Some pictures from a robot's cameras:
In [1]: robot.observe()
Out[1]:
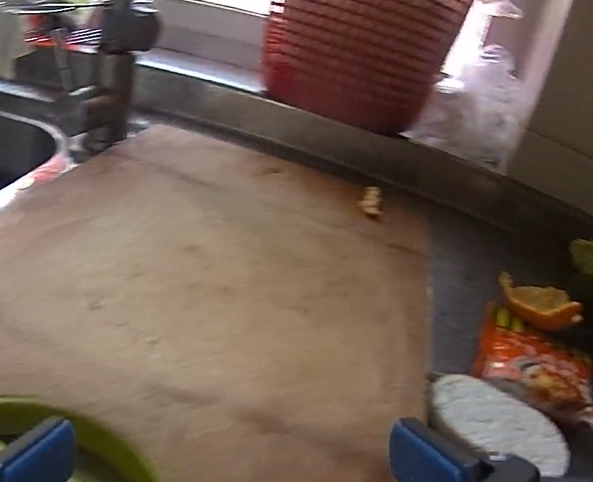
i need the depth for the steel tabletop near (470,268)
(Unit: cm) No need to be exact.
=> 44
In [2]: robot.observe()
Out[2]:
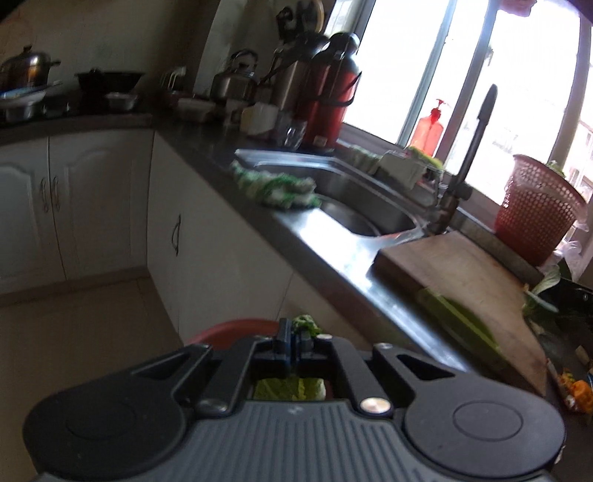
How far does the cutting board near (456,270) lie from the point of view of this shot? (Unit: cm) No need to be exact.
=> 35
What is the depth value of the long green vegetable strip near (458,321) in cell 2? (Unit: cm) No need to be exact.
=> 24
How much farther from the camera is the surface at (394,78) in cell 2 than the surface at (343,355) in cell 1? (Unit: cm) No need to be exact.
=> 54
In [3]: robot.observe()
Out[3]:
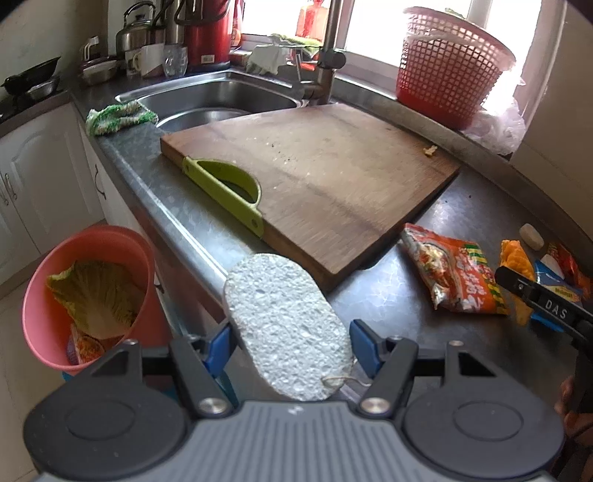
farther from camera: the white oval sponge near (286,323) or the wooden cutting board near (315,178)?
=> wooden cutting board
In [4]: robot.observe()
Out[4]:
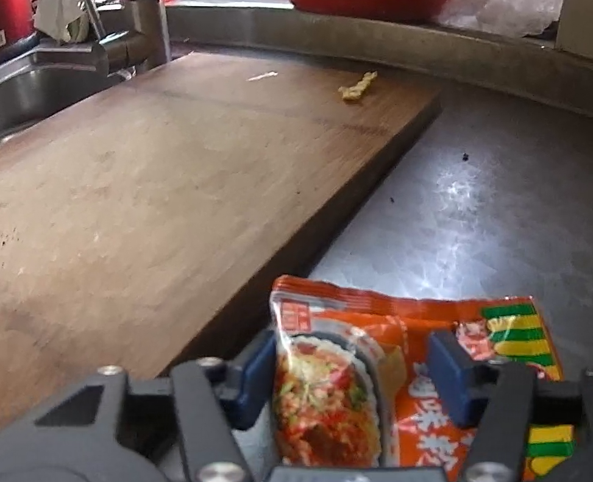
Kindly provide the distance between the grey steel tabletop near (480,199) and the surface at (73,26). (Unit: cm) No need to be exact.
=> 45
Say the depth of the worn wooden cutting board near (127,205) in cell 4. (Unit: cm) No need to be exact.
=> 22
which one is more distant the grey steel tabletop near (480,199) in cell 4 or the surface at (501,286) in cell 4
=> grey steel tabletop near (480,199) in cell 4
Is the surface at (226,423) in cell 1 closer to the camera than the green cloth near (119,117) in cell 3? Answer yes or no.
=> yes
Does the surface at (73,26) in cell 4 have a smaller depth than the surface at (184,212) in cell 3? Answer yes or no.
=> no
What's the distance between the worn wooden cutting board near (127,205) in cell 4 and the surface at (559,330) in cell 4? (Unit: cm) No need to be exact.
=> 21
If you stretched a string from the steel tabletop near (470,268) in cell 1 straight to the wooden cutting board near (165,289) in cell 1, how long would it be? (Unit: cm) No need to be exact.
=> 27
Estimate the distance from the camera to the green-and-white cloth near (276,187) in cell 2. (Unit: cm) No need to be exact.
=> 36
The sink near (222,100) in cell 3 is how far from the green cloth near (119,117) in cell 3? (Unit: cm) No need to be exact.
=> 40
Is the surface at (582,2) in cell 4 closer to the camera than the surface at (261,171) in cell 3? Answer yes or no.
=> no
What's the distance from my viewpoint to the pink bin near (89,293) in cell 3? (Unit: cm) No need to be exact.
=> 32
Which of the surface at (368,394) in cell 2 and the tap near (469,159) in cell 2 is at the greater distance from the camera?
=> tap near (469,159) in cell 2
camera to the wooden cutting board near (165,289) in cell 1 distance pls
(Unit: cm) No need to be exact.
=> 28
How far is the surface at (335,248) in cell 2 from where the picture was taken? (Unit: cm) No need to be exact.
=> 33
